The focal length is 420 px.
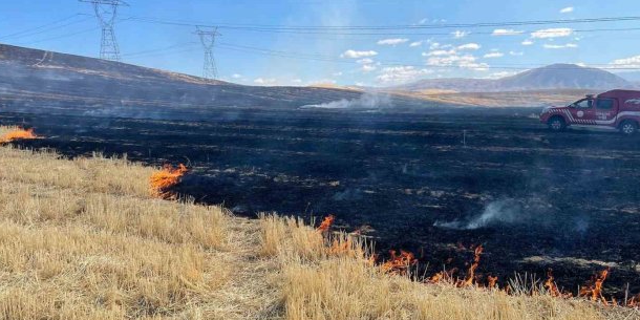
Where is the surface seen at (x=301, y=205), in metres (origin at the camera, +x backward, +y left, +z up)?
(-10.55, 0.45, -1.13)

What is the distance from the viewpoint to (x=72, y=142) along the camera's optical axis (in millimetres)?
20073

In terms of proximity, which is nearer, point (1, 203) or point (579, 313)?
point (579, 313)

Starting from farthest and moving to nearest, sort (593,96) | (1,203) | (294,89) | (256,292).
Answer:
1. (294,89)
2. (593,96)
3. (1,203)
4. (256,292)

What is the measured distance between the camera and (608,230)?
8.04 meters

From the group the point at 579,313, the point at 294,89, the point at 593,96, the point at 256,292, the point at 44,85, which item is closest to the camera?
the point at 579,313

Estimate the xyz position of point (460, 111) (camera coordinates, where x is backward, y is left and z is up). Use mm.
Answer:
(-45835, -15487, 5332)

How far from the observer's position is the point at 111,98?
57976mm

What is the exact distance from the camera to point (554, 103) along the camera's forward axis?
249 feet

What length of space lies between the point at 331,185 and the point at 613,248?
23.4ft

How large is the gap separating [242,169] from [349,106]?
42187mm

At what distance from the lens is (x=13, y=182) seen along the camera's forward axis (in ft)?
37.2

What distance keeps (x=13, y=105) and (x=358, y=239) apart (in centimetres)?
4494

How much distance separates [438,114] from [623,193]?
94.2ft

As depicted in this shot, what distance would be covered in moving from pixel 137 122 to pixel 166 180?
19.8 meters

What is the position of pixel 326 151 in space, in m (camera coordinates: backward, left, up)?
(-18.17, -0.30, 0.36)

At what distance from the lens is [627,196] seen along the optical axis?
10.4 m

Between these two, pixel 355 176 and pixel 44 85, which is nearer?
pixel 355 176

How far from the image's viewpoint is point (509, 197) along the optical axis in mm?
10603

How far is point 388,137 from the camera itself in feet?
72.7

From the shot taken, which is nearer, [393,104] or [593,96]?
[593,96]

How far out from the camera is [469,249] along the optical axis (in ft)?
24.1

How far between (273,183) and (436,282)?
7508 millimetres
